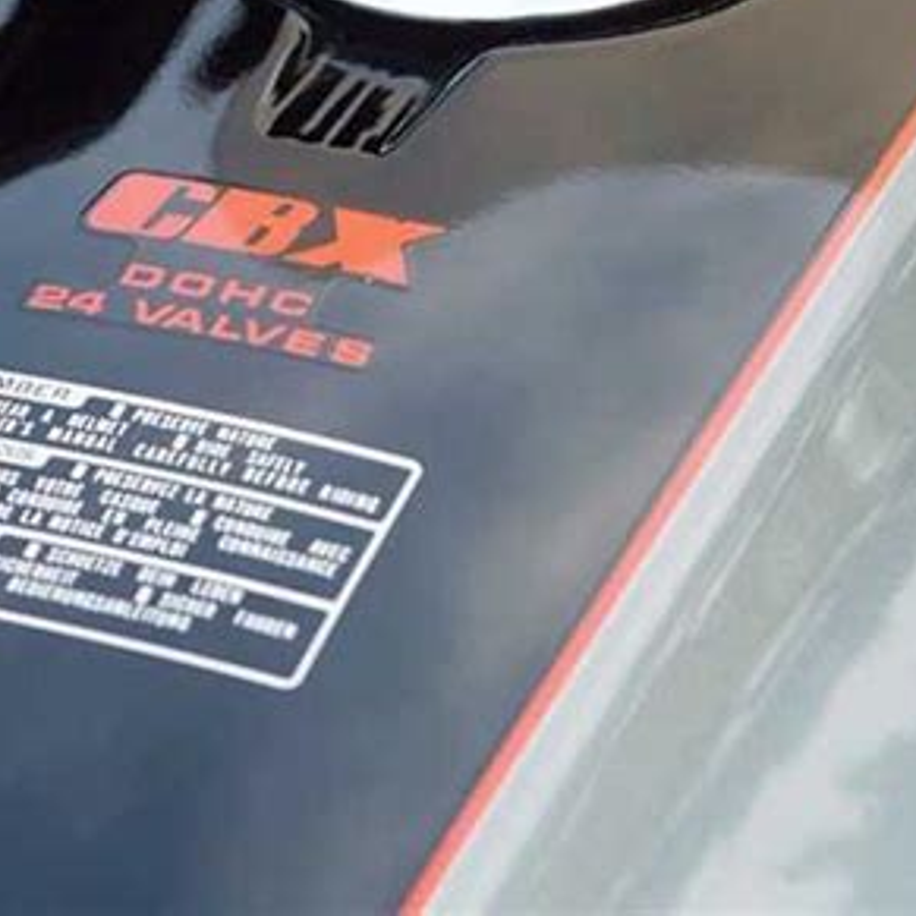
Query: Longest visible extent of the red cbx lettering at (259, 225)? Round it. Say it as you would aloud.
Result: Two inches.
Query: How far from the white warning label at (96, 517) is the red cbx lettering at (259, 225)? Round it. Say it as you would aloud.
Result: Two inches.
